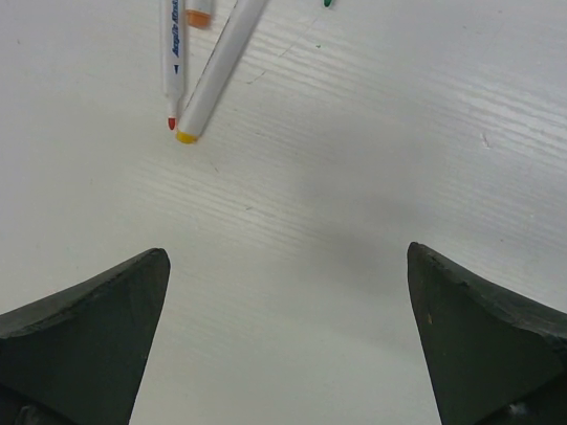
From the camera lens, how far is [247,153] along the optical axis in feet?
0.766

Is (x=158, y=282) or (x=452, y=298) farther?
(x=158, y=282)

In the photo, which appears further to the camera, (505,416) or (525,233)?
(525,233)

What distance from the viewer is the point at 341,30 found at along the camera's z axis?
0.674 feet

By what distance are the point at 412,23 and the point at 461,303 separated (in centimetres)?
15.3

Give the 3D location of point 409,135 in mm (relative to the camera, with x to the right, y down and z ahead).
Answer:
(65, -40, 210)

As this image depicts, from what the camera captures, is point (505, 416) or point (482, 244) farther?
point (482, 244)

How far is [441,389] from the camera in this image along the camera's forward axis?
11.3 centimetres

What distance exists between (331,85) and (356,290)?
0.115 metres

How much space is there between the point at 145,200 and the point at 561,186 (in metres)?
0.230

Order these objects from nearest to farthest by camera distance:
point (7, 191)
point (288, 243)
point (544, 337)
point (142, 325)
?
point (544, 337)
point (142, 325)
point (288, 243)
point (7, 191)

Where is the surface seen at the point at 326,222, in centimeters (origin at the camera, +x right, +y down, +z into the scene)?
(2.4, 0.5, 23.2)

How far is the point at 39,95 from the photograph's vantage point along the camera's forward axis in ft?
0.839

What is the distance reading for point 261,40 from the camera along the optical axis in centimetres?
21.6

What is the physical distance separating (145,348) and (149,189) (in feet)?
0.465

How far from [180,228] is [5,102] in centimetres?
13.7

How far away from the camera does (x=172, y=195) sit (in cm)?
25.1

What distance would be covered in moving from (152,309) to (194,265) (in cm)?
12.5

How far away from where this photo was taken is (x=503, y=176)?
204 millimetres

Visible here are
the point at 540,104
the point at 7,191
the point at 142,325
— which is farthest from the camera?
the point at 7,191

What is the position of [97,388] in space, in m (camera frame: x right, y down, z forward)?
(-0.044, 0.042, 0.100)

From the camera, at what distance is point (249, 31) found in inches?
8.50

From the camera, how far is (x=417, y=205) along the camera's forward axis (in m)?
0.218
